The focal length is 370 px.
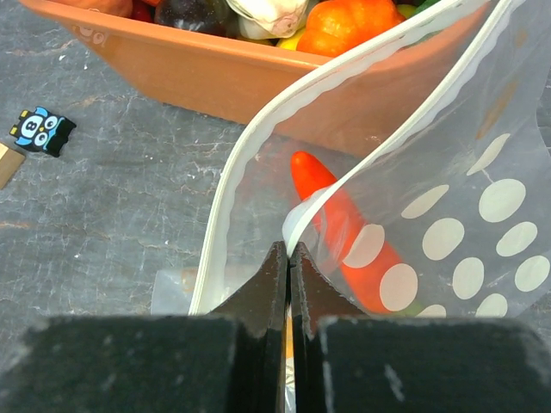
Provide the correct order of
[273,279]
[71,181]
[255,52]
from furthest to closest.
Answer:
[71,181], [255,52], [273,279]

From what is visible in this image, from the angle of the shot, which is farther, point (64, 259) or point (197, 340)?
point (64, 259)

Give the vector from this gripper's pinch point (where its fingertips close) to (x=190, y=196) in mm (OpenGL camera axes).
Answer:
(-95, 28, -250)

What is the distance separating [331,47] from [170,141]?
0.803 ft

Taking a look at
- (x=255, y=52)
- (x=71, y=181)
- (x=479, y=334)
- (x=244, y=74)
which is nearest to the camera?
(x=479, y=334)

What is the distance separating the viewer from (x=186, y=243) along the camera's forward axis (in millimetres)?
383

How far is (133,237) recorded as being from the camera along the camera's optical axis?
401 mm

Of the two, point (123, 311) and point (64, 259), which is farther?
point (64, 259)

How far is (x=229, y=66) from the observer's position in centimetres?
26.2

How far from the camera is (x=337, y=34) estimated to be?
24.1cm

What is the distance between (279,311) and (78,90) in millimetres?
510

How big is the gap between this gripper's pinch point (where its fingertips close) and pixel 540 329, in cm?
26.0

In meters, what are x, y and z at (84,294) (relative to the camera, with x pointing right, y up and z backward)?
(-0.197, -0.091, -0.393)

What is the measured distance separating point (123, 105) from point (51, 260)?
198 mm

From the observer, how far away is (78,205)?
43.1 centimetres

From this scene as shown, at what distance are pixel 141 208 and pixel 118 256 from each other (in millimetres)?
56

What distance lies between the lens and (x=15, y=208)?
0.451m

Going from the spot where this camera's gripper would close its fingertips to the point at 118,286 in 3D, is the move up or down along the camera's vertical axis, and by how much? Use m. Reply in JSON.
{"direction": "down", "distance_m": 0.065}

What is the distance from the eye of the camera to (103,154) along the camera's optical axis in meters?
0.446

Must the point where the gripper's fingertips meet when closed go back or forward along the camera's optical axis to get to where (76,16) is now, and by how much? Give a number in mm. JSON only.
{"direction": "forward", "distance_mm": 127}

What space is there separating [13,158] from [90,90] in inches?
4.85

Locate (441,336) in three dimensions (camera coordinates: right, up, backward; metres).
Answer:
(0.015, -0.012, -0.032)

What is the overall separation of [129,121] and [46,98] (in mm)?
140

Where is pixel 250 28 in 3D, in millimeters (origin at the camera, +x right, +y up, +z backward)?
(-19, 140, -294)

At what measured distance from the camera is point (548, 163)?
0.321m

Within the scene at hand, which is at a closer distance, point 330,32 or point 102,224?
point 330,32

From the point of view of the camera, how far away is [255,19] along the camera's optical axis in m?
0.281
